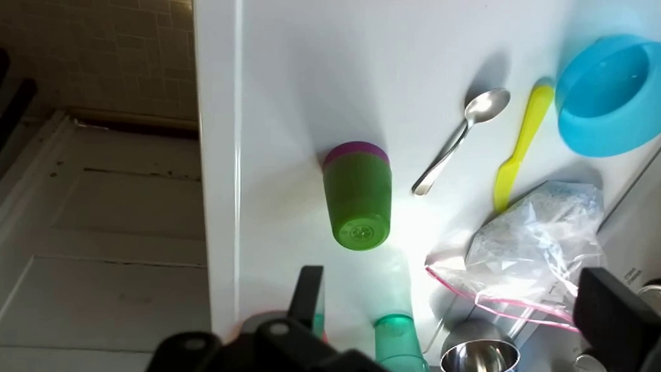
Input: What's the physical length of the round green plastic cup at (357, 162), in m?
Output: 0.117 meters
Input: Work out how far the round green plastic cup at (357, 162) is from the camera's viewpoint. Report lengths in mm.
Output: 479 millimeters
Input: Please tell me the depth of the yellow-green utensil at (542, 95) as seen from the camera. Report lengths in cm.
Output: 47.1 centimeters
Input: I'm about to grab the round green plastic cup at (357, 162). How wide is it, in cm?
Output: 6.5 centimeters
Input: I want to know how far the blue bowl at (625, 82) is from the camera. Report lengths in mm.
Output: 473 millimeters
